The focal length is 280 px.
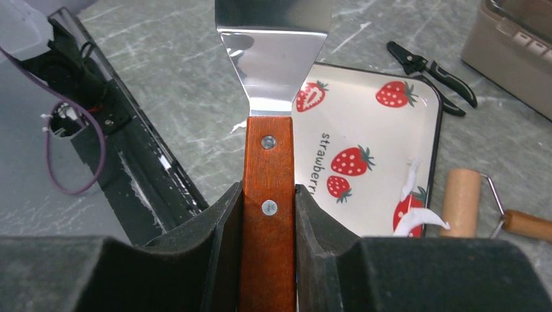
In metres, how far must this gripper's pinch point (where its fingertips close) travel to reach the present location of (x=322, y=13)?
0.117

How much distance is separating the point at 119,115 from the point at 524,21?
63.7 cm

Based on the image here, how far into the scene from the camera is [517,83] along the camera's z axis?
1.334 ft

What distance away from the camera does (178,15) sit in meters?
0.603

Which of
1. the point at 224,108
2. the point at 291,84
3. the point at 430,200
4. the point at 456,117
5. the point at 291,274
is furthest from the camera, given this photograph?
the point at 224,108

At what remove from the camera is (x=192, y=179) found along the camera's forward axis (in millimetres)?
467

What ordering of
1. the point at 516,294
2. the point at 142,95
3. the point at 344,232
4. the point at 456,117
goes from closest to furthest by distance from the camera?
the point at 516,294, the point at 344,232, the point at 456,117, the point at 142,95

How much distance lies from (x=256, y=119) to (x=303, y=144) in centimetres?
31.7

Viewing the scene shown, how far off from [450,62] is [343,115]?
0.204m

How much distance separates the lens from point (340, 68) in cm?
48.2

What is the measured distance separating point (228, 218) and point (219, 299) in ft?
0.080

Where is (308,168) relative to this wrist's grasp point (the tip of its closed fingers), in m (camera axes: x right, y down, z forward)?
(0.049, 0.003, 0.292)

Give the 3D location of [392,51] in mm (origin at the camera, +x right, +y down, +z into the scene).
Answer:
(193, -179, 487)

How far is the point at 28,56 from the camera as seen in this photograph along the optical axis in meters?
0.404

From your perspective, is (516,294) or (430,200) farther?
(430,200)

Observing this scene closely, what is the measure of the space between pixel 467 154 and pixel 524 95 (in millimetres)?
120

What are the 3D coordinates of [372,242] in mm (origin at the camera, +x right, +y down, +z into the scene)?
(11, 10, 33)

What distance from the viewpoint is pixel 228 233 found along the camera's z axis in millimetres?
90

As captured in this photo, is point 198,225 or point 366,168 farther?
point 366,168

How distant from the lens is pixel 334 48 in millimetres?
515

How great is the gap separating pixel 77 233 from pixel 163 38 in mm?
405

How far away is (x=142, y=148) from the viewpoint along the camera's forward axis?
50.0cm

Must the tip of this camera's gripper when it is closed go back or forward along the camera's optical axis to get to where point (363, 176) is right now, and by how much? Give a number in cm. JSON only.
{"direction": "forward", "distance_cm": 27.5}

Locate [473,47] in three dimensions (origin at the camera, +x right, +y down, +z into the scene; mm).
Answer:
(291, -163, 422)

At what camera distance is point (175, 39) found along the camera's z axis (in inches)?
22.84

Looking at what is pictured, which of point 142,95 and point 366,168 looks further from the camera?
point 142,95

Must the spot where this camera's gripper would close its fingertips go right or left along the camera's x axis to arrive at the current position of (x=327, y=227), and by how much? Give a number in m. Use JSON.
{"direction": "right", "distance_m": 0.020}
